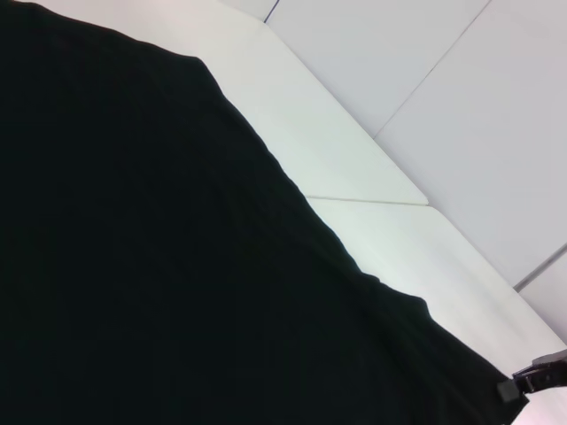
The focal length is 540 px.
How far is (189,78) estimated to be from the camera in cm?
70.4

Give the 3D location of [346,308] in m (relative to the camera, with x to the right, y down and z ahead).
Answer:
(0.068, 0.091, 0.527)

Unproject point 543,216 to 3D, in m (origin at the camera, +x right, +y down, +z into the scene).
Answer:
(0.428, 0.001, 0.877)

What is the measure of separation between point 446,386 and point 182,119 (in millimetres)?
393

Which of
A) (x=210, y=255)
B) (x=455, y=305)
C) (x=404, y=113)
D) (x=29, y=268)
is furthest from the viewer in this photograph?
(x=404, y=113)

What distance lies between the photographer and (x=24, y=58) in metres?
0.509

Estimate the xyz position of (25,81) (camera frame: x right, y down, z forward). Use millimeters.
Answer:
(-223, -119, 483)

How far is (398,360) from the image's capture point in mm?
509

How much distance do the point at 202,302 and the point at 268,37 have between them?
842 mm

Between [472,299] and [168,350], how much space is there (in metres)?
0.533

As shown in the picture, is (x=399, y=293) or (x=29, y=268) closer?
(x=29, y=268)

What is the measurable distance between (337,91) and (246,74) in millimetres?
295

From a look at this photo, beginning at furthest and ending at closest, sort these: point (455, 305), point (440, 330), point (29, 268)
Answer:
point (455, 305)
point (440, 330)
point (29, 268)

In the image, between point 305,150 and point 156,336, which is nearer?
point 156,336

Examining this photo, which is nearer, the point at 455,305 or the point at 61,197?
the point at 61,197

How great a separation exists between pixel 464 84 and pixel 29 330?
845 mm

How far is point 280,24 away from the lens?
1.189 m

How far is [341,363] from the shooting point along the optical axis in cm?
45.7

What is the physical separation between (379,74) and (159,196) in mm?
699

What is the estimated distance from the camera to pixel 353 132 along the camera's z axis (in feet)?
3.315

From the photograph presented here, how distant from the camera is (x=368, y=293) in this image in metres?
0.563

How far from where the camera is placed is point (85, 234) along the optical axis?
390 millimetres

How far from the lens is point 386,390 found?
46.8cm
